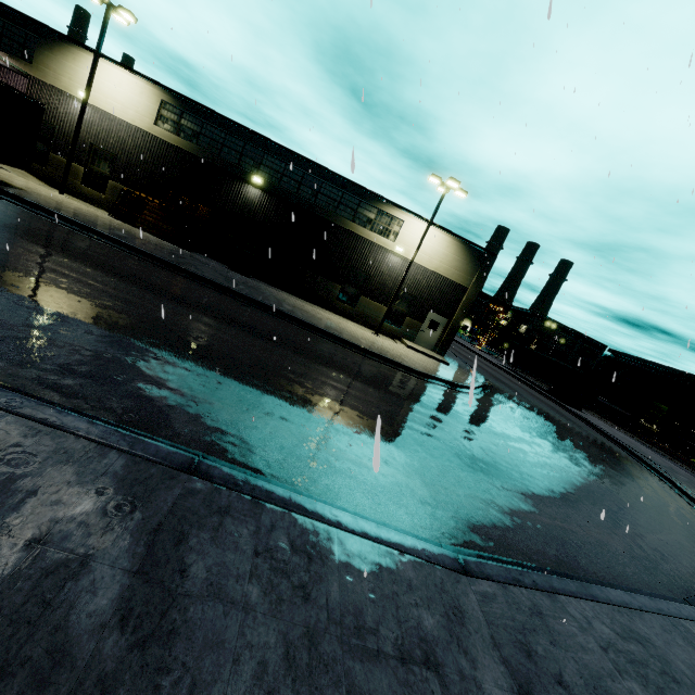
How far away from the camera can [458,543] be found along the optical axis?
552 cm

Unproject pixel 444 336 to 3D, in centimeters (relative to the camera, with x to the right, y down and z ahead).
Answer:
(680, -80, 2433)

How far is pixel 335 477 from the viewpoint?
568 cm

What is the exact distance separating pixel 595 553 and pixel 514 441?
6.01 metres

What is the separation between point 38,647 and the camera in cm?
210

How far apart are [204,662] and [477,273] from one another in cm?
2433

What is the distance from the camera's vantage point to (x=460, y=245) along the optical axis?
23.1 m

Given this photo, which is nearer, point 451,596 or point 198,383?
point 451,596

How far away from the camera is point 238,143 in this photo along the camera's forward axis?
21.2 m

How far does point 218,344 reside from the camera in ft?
29.1

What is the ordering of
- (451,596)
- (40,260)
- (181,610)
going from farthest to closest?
(40,260), (451,596), (181,610)

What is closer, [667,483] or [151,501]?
[151,501]

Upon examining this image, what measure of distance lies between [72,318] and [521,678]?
8.68 m

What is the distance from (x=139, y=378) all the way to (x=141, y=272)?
800 centimetres

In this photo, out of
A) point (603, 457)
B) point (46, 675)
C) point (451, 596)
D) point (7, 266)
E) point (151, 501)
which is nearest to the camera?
point (46, 675)

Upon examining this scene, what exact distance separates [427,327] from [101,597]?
76.8ft

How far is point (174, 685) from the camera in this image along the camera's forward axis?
2209 mm

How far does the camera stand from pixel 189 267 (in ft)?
49.9

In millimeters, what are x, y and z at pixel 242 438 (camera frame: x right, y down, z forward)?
(-1666, 1441, 5523)

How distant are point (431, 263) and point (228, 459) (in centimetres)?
2105

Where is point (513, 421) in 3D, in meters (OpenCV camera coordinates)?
(7.92, 3.56, 16.61)

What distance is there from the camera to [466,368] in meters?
26.1
